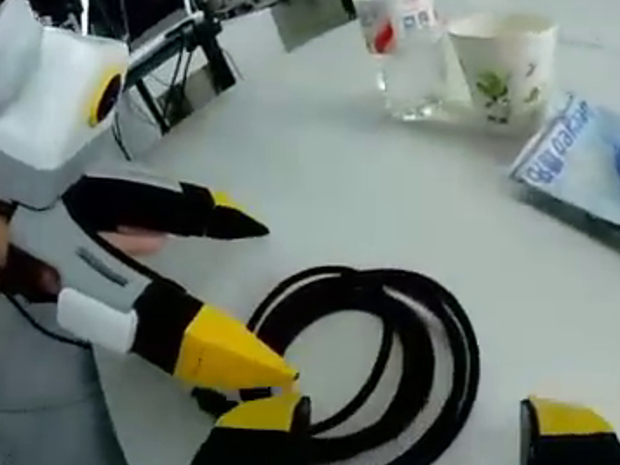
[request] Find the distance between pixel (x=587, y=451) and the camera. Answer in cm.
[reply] 5.8
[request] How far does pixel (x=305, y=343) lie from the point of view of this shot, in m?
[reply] 0.178
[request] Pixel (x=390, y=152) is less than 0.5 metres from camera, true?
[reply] Yes.
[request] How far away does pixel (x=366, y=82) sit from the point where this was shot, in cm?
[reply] 38.8
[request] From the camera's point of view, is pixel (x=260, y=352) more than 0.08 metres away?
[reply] Yes.
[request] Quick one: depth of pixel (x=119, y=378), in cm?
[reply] 22.0
